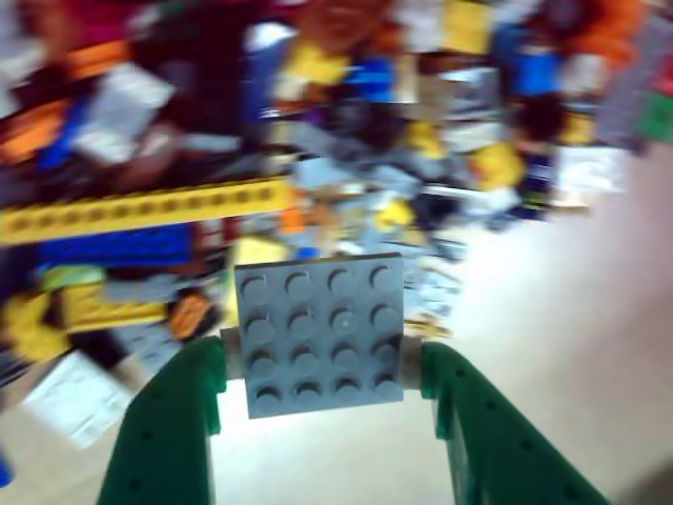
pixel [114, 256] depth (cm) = 18.0
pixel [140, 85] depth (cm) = 15.8
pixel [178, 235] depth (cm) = 17.7
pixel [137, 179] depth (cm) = 17.0
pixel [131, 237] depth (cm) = 17.7
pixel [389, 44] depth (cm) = 17.0
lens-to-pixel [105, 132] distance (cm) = 16.3
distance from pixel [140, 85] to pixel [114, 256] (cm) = 8.0
